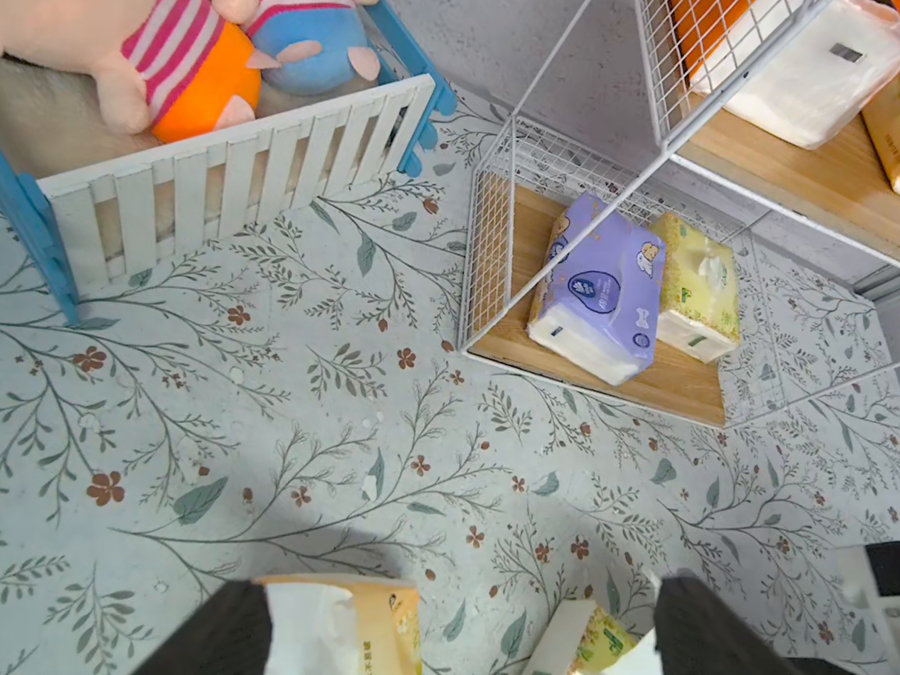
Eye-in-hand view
- Find: distance between gripper tips and the crib @ (x=119, y=214).
- 305 mm
- Is the gripper more to the left than the purple tissue pack is?
- yes
- How far forward is the purple tissue pack, measured from the fingertips along where the gripper points?
- 320 mm
